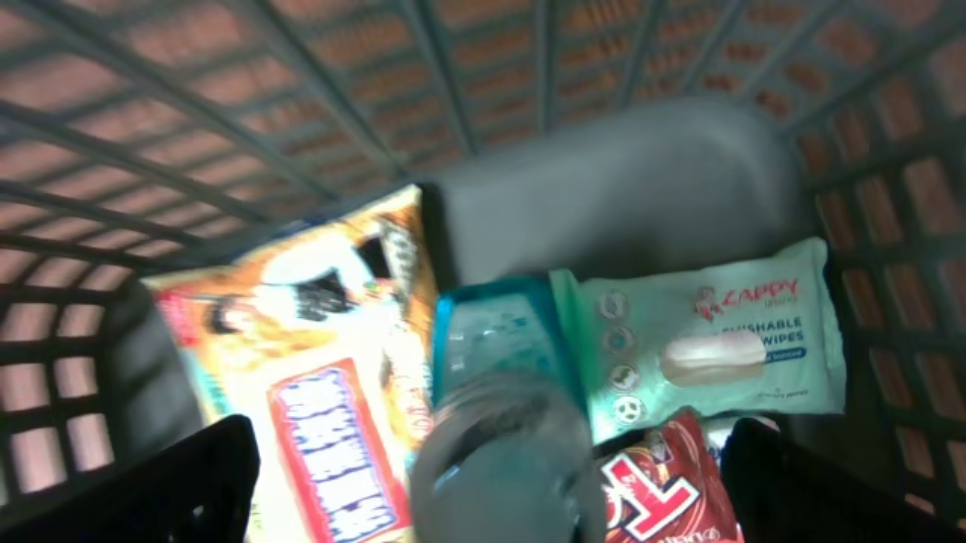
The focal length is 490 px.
Splitting the photo into two halves along a vertical line through the gripper, is the pale green packet at (762,296) found in the right or left part?
right
When adding a border on one side to centre the red-and-white packet at (669,506), which side gets the border, left or right?
right
When laying out callouts, which side of the red-and-white packet at (669,506), left or right, is nearer the gripper?
left
